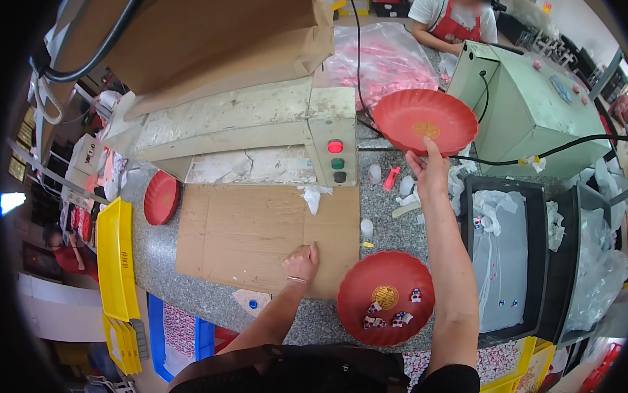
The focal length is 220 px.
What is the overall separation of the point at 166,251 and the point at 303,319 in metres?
0.605

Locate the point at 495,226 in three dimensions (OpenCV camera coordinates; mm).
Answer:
(496, 86, 432)

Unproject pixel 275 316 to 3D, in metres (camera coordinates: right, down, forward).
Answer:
(-0.077, 0.224, 0.352)

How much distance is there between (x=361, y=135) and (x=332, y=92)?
0.316 meters

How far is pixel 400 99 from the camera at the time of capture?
1.623 feet

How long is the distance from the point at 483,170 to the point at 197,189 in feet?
3.254

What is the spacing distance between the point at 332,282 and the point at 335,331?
0.471 feet

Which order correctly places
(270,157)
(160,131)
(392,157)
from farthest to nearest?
(270,157), (392,157), (160,131)

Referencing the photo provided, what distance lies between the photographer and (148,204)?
75.2 centimetres

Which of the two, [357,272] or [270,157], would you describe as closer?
[357,272]

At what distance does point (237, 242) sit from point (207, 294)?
234mm

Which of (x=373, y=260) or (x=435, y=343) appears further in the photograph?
(x=373, y=260)

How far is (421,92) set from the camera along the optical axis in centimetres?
47.8

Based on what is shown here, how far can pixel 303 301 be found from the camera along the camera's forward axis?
0.542m

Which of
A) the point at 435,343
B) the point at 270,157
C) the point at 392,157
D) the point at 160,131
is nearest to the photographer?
the point at 435,343

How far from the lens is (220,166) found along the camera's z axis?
0.706 metres

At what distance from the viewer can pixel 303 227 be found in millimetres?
596

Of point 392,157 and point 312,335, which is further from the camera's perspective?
point 392,157

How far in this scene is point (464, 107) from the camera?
393 millimetres

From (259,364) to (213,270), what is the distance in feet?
1.607

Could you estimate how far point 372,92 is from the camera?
23.35 inches

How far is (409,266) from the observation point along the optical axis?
0.496 m

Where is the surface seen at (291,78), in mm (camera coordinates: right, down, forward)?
(-49, -236, 385)
